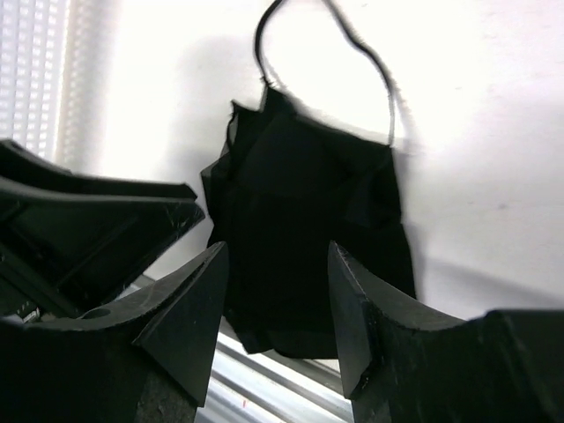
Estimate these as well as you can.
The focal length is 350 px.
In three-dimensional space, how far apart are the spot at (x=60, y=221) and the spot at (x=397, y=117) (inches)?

I get 7 inches.

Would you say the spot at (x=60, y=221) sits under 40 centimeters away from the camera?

Yes.

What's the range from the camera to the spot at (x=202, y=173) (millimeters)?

The depth is 260 millimeters.

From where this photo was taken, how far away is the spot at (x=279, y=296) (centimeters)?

The depth is 23 centimeters.

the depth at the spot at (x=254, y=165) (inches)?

It's roughly 9 inches from the lens.

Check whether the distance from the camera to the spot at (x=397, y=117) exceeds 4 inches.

Yes.

